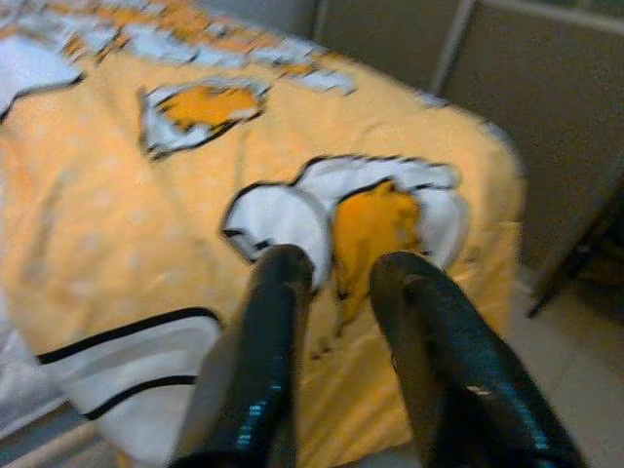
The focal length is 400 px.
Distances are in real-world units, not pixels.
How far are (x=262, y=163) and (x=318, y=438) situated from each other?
323 millimetres

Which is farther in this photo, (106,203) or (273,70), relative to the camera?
(273,70)

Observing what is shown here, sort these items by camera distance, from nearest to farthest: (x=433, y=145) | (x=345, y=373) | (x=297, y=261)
(x=297, y=261)
(x=345, y=373)
(x=433, y=145)

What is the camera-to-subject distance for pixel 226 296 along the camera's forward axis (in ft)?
0.921

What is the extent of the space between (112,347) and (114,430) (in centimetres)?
5.1

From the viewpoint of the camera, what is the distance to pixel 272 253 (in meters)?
0.094

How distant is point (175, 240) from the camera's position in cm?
26.7

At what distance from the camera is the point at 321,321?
362mm

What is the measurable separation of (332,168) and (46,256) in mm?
277

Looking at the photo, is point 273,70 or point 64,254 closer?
point 64,254

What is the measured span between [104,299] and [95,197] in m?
0.068

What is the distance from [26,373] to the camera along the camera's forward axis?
226mm

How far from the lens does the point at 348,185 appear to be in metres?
0.415

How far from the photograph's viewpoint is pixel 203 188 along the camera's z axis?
13.13 inches

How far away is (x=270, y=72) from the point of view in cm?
62.3

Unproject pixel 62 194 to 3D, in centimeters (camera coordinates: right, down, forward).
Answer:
(-15.7, -2.2, 24.9)

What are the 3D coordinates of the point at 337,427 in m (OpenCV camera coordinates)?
(0.032, 0.241, 0.477)

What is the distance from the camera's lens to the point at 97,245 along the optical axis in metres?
0.241

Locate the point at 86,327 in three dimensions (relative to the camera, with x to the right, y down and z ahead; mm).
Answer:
(-131, 57, 229)

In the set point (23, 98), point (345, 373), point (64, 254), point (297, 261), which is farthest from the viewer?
point (345, 373)

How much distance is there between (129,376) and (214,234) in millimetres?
115

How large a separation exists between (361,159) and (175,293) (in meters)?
0.275

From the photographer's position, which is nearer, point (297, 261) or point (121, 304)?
point (297, 261)
